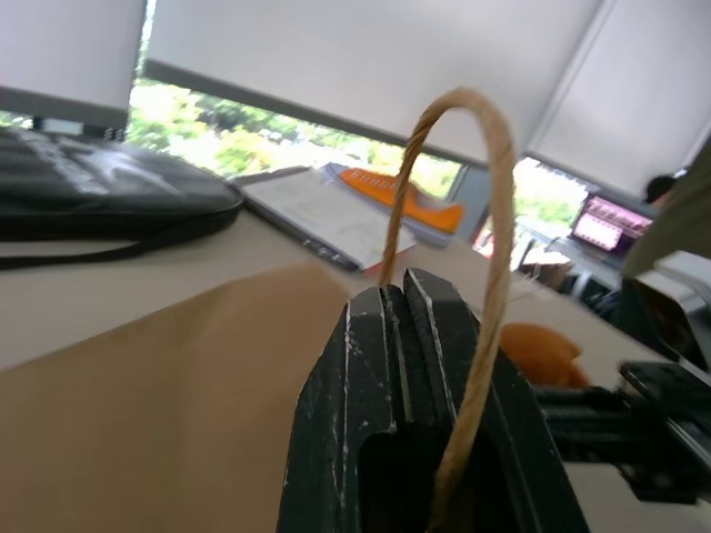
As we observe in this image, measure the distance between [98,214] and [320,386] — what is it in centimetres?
36.0

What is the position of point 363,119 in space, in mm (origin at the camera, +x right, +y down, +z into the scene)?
(17, -284, 846)

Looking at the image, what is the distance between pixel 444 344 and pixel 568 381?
0.376 m

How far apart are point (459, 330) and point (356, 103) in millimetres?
815

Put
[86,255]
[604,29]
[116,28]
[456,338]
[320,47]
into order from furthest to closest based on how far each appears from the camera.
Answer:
1. [604,29]
2. [320,47]
3. [116,28]
4. [86,255]
5. [456,338]

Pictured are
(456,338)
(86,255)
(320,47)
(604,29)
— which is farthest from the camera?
(604,29)

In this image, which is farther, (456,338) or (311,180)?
(311,180)

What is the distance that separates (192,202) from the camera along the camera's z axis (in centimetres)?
44.5

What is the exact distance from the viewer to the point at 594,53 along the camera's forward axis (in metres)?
1.145

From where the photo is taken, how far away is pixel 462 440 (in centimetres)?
5.5

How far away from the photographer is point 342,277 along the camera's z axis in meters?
0.485

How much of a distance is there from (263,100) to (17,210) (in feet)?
1.462

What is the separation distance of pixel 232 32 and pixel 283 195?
0.259 meters

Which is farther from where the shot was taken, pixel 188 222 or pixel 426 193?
pixel 426 193

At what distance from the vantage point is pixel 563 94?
1.165m

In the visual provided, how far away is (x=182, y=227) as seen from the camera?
16.29 inches

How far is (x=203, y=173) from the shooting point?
1.803ft

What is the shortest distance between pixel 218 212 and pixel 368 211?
23.6 cm

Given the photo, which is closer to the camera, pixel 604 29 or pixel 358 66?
pixel 358 66

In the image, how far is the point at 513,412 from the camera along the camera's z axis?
5.8 cm

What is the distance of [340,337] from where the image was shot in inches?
2.77

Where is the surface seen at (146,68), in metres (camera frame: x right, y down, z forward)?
(-0.269, -0.258, 0.565)

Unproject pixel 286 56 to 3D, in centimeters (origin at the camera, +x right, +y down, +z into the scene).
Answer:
(-10.8, -33.4, 69.2)
